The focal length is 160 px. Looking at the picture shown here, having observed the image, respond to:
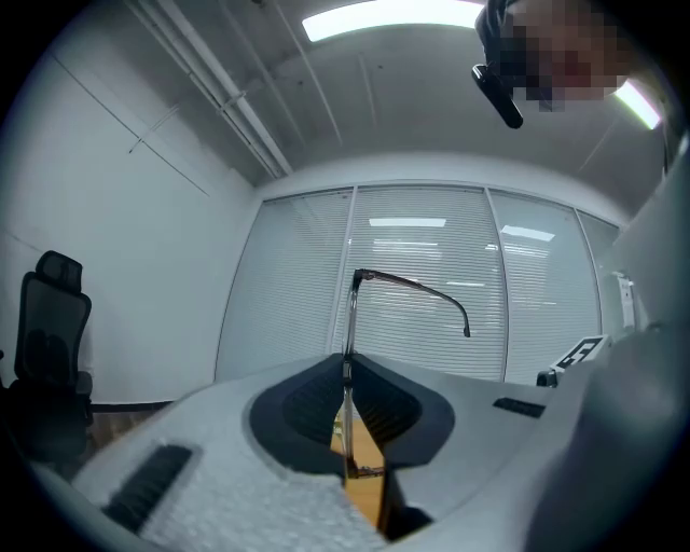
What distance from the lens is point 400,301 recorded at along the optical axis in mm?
942

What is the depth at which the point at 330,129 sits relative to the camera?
176.4cm

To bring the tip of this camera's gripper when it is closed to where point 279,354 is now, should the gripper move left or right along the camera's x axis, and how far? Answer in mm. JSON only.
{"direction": "left", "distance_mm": 468}

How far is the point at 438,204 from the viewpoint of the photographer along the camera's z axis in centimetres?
106.4

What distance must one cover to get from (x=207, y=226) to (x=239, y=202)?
502mm

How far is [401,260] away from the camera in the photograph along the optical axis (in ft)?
3.336

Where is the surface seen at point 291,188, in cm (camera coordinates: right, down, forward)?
(-55.7, -91.8, 154.5)

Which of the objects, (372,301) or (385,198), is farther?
(385,198)

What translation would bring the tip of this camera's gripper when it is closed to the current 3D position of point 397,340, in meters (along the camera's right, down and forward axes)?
(0.296, 0.323, 0.769)

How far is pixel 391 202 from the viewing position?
1174 mm

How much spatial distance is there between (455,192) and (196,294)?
2344 millimetres

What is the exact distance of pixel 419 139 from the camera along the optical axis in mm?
1311

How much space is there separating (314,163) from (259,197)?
2.457ft

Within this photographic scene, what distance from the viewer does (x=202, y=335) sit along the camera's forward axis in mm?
1153

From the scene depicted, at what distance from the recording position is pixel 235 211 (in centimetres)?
151.7

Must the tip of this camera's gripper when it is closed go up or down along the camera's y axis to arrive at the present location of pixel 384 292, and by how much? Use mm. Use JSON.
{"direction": "down", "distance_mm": 55}

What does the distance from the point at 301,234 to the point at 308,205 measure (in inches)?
12.41

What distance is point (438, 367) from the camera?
0.767 metres

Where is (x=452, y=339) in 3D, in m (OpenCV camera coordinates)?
(0.612, 0.364, 0.792)

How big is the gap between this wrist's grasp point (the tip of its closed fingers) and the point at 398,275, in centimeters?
94.3

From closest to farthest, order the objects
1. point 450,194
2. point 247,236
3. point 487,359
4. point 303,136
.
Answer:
point 487,359, point 450,194, point 247,236, point 303,136

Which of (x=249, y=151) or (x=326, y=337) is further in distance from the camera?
(x=249, y=151)

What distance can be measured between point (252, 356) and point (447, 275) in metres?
1.508

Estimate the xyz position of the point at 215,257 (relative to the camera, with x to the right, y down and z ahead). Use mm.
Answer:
(-1249, -175, 1320)

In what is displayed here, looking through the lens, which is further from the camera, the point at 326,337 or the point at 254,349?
the point at 254,349

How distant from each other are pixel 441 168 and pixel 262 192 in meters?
1.898

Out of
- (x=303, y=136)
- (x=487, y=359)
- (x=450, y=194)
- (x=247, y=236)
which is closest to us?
(x=487, y=359)
